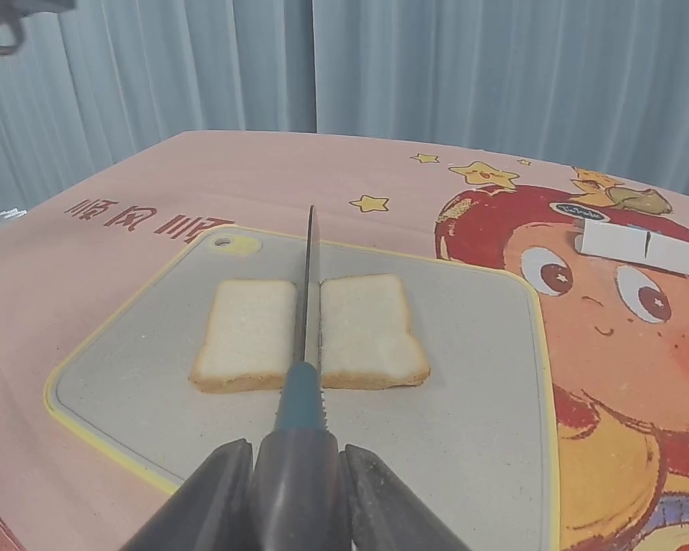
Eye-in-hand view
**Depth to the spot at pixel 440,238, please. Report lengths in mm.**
It's 282 mm away.

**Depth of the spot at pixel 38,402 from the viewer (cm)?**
14.3 cm, roughly.

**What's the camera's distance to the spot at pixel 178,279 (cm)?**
Close to 23.0 cm.

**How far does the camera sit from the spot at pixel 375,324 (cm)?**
About 18.4 cm.

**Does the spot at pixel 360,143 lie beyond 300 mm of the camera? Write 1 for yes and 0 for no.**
1

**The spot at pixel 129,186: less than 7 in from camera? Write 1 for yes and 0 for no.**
0

